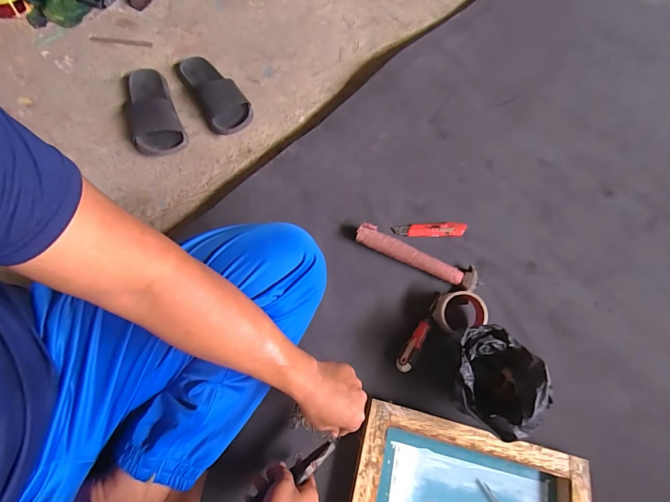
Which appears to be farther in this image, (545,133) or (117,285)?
(545,133)

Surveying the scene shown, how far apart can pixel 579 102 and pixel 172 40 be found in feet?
3.569

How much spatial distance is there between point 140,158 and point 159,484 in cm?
64.9

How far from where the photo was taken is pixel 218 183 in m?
0.803

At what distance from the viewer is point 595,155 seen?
0.857 metres

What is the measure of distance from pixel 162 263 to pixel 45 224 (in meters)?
0.098

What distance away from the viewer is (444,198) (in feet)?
2.619

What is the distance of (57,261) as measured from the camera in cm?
28.2

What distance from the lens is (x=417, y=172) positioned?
0.820m

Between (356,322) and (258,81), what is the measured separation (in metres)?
0.691

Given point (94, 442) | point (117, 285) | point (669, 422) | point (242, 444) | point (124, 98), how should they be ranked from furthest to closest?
point (124, 98), point (669, 422), point (242, 444), point (94, 442), point (117, 285)

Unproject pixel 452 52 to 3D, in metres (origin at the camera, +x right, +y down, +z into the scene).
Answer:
(0.319, -0.537, 0.959)

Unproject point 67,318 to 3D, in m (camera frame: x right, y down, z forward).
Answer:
(-0.343, 0.086, 0.456)

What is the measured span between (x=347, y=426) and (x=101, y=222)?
0.383 m

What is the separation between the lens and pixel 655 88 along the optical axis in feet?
3.072

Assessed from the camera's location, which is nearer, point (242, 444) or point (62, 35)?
point (242, 444)

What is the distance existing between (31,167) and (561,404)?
812 mm

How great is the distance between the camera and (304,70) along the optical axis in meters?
0.977

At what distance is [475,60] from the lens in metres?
0.955

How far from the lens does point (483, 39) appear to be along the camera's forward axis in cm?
98.1

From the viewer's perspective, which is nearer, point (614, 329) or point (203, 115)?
point (614, 329)

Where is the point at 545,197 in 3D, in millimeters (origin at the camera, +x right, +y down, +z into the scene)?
(486, -123, 817)

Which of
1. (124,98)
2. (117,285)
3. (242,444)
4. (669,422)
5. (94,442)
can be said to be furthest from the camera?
(124,98)
